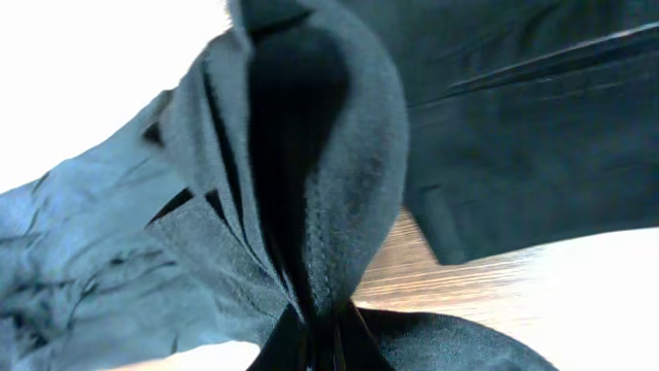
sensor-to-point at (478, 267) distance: 23.3 cm
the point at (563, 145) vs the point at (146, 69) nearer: the point at (563, 145)
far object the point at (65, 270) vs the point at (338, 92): the point at (65, 270)
